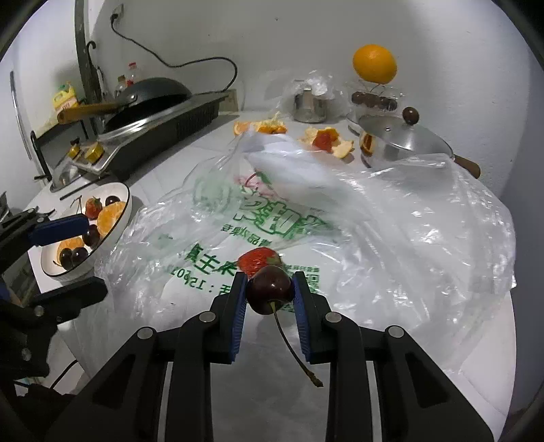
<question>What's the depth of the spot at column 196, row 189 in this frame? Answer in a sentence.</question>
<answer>Measured from the camera, the spot at column 196, row 189 is 8.6 in away.</answer>
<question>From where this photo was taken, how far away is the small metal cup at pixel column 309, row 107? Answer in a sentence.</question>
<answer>The small metal cup at pixel column 309, row 107 lies at roughly 17.2 in from the camera.</answer>
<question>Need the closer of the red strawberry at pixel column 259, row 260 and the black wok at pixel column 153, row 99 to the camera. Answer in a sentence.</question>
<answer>Checking the red strawberry at pixel column 259, row 260 against the black wok at pixel column 153, row 99, the one with less depth is the red strawberry.</answer>
